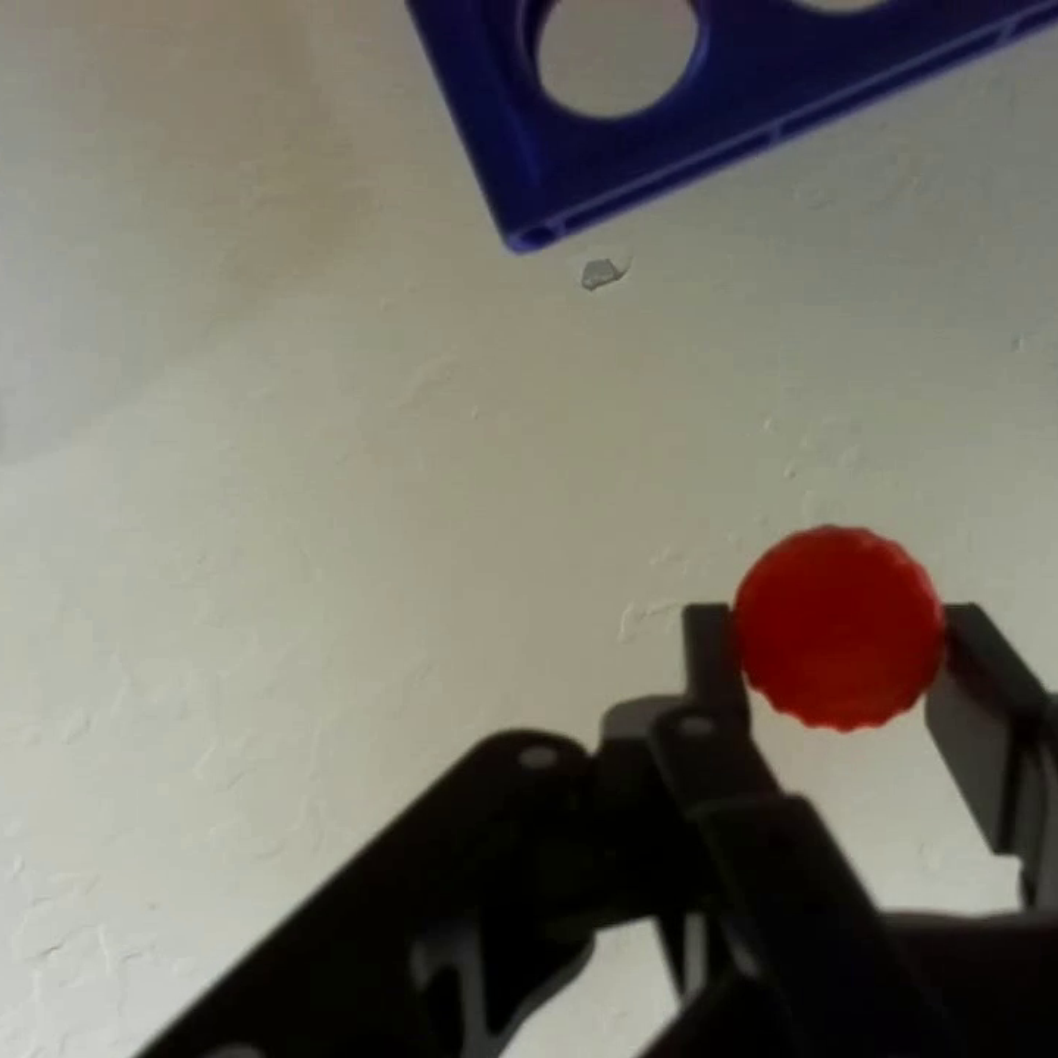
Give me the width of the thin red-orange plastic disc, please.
1.2 inches

